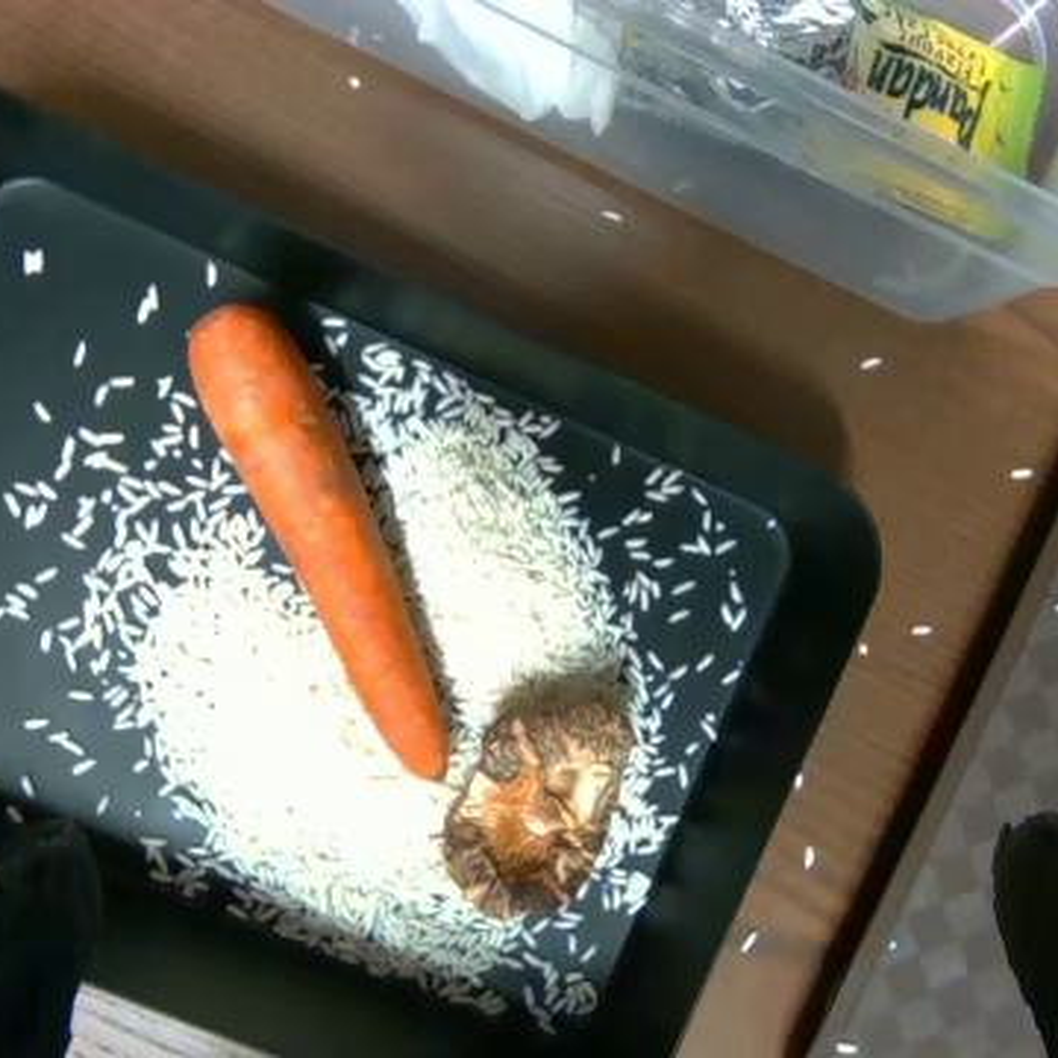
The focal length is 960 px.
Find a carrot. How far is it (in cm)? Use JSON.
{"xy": [260, 395], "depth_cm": 24.0}
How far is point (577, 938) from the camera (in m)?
0.274
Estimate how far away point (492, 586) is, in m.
0.272
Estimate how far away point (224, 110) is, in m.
0.269
